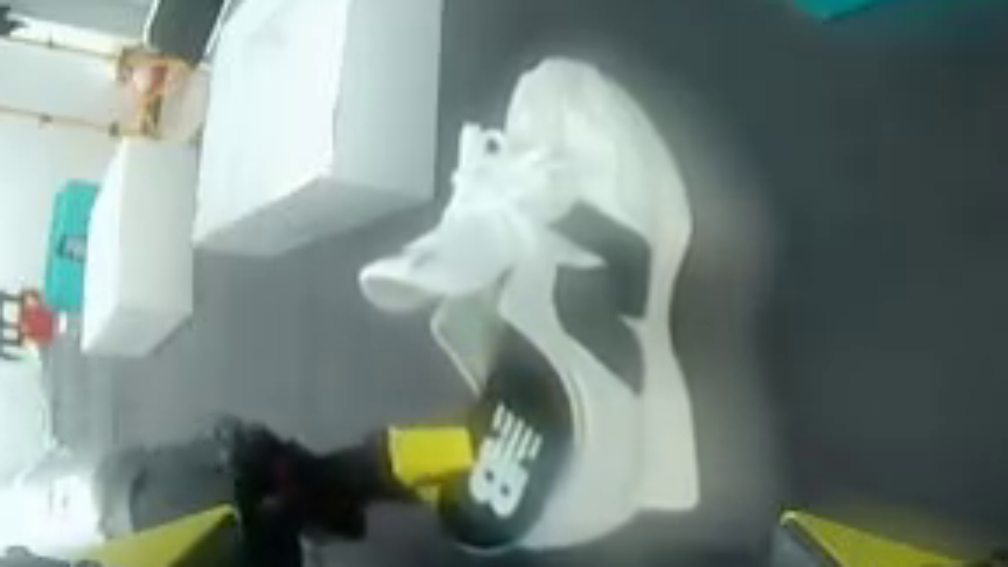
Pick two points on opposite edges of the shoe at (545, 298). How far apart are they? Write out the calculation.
Physical size ≈ 23.1 cm
Edge pixels: (485, 132), (625, 517)
Size in pixels = √((625 - 485)² + (517 - 132)²) = 410 px
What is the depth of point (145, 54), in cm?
442.2
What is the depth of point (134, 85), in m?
4.39
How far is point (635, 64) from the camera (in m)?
0.46
